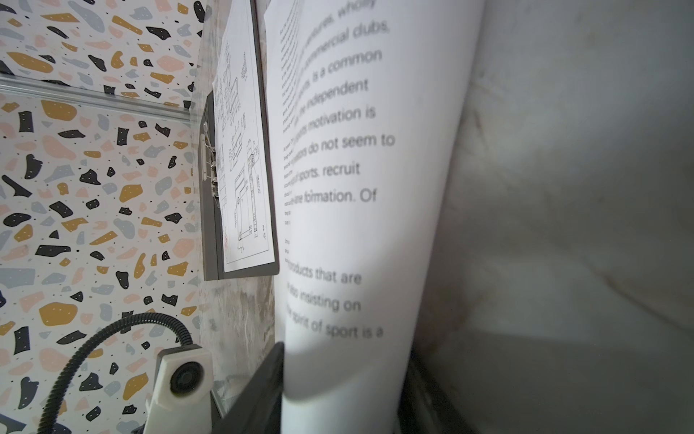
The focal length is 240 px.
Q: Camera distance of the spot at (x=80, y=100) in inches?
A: 26.4 in.
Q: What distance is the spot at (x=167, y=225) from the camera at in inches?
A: 29.6 in.
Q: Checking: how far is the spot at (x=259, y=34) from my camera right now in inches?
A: 9.0 in.
